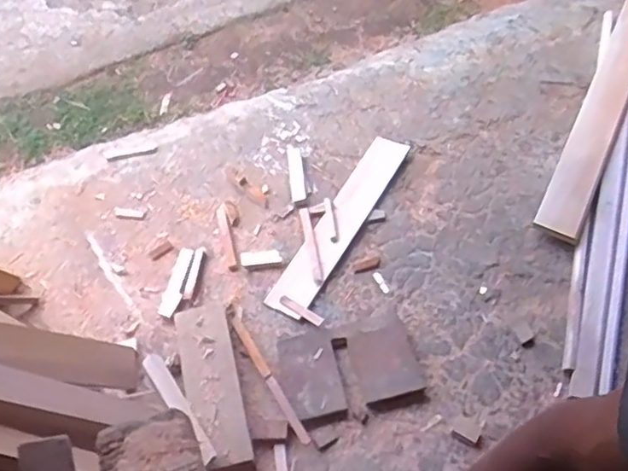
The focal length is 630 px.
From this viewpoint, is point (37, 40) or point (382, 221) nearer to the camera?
point (382, 221)

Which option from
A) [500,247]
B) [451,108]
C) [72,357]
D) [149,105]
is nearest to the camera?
[72,357]

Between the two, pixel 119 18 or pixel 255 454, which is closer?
pixel 255 454

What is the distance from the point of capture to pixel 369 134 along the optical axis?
1864 mm

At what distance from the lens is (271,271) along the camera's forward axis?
1627 mm

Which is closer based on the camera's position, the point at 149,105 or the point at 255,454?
the point at 255,454

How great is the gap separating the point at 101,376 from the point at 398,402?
0.67 m

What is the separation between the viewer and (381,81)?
6.379ft

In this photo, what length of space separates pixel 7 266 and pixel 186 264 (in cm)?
49.5

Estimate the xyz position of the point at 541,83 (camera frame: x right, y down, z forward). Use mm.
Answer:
(700, -469, 1916)

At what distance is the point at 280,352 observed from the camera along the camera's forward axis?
1.48m

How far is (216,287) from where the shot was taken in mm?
1609

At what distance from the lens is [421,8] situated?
224.1cm

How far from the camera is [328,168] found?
177.2cm

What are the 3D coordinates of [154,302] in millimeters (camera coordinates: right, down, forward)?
(-404, 170, 1606)

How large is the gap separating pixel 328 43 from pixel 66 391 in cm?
148.3

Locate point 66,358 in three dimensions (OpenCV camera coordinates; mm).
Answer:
(-526, 262, 1352)

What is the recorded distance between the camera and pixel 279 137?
1.84 m

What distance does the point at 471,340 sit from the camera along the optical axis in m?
1.51

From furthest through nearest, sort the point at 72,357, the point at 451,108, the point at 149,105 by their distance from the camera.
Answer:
the point at 149,105 → the point at 451,108 → the point at 72,357

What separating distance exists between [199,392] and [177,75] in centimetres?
117.4

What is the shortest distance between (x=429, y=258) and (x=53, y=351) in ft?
3.00

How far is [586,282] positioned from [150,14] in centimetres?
174.8
